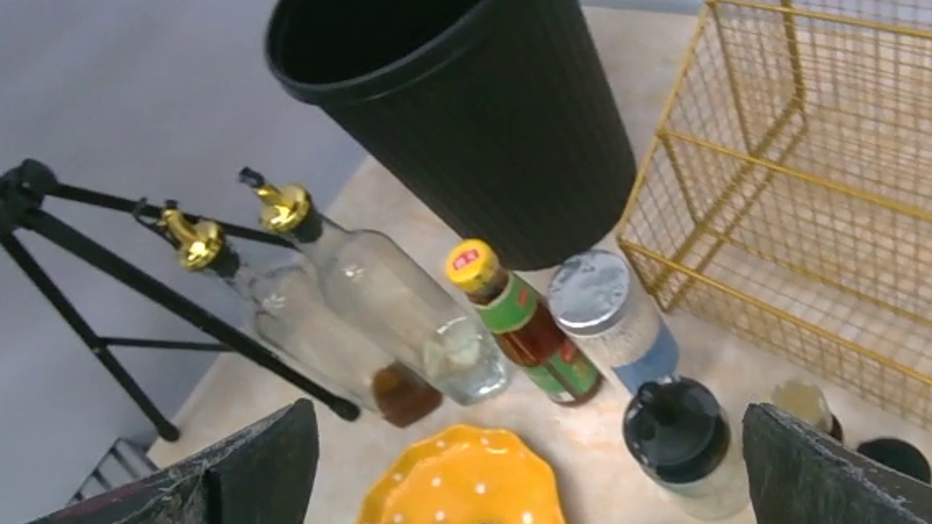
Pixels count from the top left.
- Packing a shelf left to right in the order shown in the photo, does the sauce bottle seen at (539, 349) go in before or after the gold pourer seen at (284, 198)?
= after
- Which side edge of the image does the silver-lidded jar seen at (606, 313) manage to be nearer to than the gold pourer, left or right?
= right
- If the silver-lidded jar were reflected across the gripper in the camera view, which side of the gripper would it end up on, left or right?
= left
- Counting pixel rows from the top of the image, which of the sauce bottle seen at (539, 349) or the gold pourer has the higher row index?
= the sauce bottle
